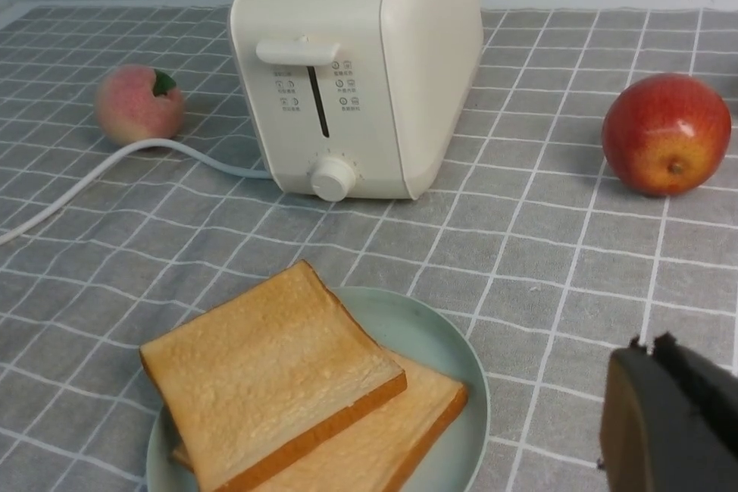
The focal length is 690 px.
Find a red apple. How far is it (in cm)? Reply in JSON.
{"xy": [667, 125], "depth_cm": 44.2}
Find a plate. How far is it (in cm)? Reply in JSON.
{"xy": [401, 322], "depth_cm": 42.9}
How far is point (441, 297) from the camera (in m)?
0.45
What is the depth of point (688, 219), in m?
0.47
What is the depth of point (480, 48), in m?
0.62
